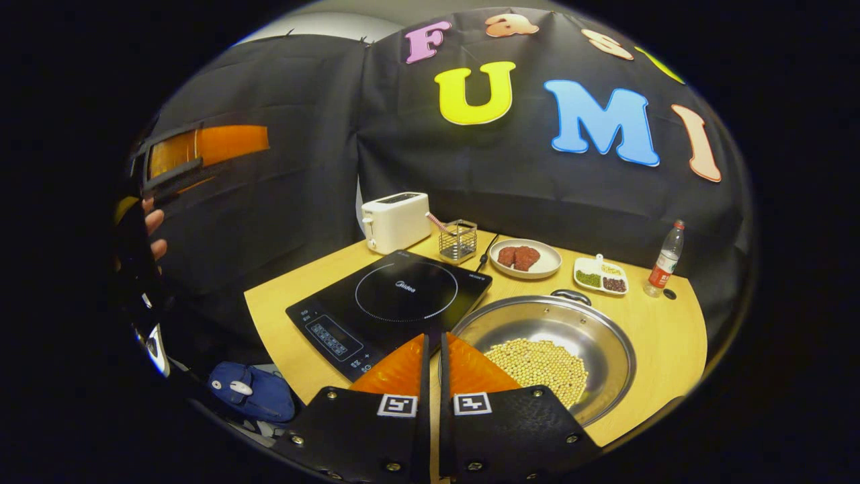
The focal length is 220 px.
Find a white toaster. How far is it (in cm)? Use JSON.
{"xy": [395, 220], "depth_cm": 61.9}
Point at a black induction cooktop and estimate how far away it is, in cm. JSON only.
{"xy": [401, 300], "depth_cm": 37.4}
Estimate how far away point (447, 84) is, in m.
0.612
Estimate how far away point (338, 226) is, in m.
1.138
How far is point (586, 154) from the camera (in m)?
0.465
